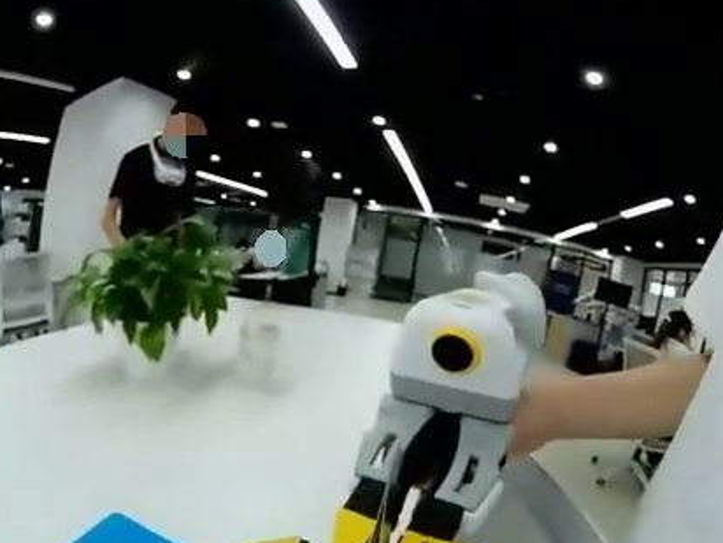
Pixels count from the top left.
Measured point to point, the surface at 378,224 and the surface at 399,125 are 1.91 metres apart.
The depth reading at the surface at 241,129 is 4.12 metres.
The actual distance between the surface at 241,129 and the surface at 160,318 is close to 4.10 metres.
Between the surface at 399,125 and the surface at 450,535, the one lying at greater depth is the surface at 399,125.
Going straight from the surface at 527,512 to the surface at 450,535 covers 0.17 metres.
